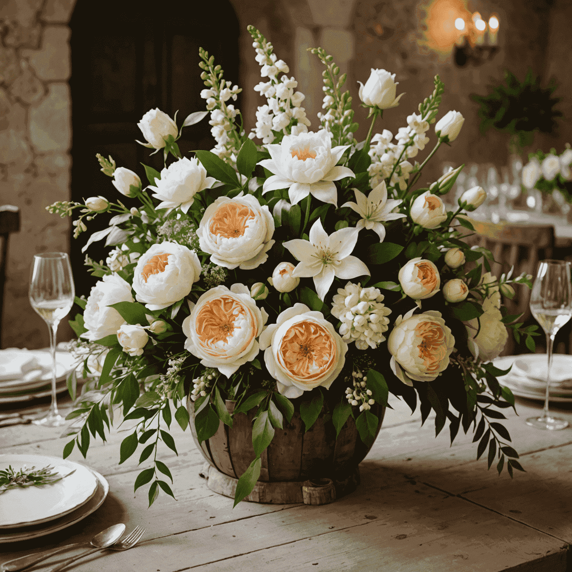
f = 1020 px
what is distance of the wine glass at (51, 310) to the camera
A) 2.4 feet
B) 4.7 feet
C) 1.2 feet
B
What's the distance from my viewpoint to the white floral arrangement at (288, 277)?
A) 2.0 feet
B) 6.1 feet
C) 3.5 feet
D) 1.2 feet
C
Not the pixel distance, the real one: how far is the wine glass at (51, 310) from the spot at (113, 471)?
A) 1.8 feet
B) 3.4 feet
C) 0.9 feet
C
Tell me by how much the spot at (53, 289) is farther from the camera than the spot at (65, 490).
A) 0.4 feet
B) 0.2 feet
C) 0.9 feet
C
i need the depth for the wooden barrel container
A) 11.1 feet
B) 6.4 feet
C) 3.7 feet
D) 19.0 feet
C
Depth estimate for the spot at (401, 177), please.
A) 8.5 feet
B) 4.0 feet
B
